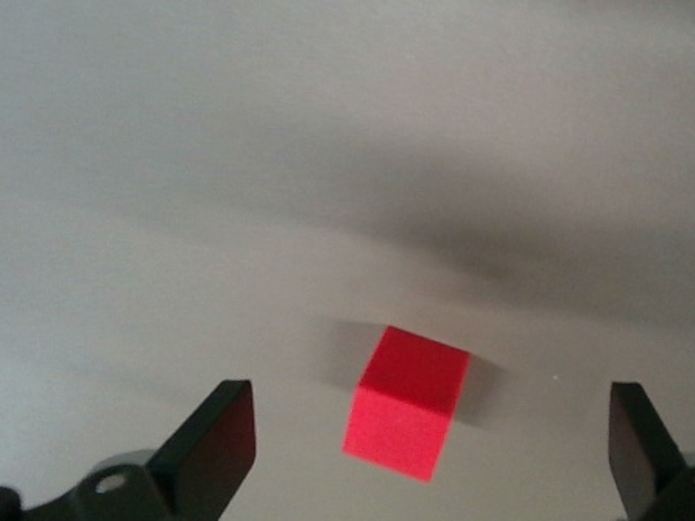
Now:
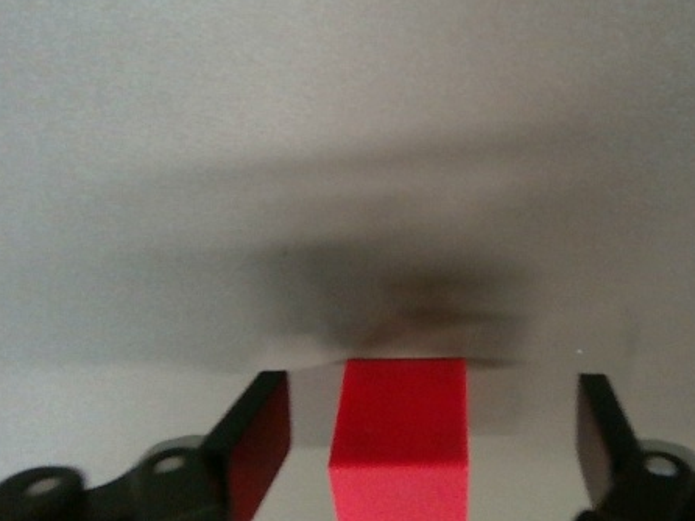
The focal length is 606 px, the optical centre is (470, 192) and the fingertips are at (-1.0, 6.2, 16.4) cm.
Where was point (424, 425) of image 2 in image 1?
[427, 383]
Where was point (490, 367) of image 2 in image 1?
[484, 366]
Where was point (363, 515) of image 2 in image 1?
[366, 434]
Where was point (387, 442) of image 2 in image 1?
[400, 382]
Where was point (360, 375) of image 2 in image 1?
[395, 337]
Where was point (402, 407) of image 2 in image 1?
[417, 365]
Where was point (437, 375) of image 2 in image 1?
[447, 356]
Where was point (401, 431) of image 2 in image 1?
[411, 379]
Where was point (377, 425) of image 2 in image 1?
[398, 371]
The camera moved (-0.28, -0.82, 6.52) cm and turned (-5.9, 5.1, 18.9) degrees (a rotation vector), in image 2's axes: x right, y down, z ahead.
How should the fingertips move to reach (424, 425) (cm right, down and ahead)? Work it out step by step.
Same point in image 1: (427, 383)
Lens distortion: small
Without the rotation = (427, 383) rotated by (5.9, -5.1, -18.9) degrees = (428, 330)
Disparity in y = 330 - 425 = -95 px
Pixels from centre = 330 - 192 = 138 px
Depth = (focal length * move down - pixels from centre * move ahead) / disparity = (606 * (-0.82) - 138 * 6.52) / (-95) = (-496.92 - 899.76) / (-95) = -1396.68 / (-95) = 14.7 cm
Right of the camera = (x - centre x) * depth / focal length = (424 - 470) * 14.7 / 606 = -1.1 cm
Down from the camera = (y - centre y) * depth / focal length = (425 - 192) * 14.7 / 606 = 5.7 cm
From the fingertips = (right, down, depth) - fingertips = (-1.1, 5.7, 14.7) - (-1.0, 6.2, 16.4) = (-0.1, -0.5, -1.7) cm
Between the fingers? yes
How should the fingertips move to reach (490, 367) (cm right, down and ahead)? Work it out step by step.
Same point in image 1: (484, 366)
Lens distortion: small
Without the rotation = (484, 366) rotated by (5.9, -5.1, -18.9) degrees = (475, 296)
Disparity in y = 296 - 367 = -71 px
Pixels from centre = 296 - 192 = 104 px
Depth = (focal length * move down - pixels from centre * move ahead) / disparity = (606 * (-0.82) - 104 * 6.52) / (-71) = (-496.92 - 678.08) / (-71) = -1175 / (-71) = 16.5 cm
Right of the camera = (x - centre x) * depth / focal length = (490 - 470) * 16.5 / 606 = 0.5 cm
Down from the camera = (y - centre y) * depth / focal length = (367 - 192) * 16.5 / 606 = 4.8 cm
From the fingertips = (right, down, depth) - fingertips = (0.5, 4.8, 16.5) - (-1.0, 6.2, 16.4) = (1.5, -1.4, 0.1) cm
Between the fingers? maybe
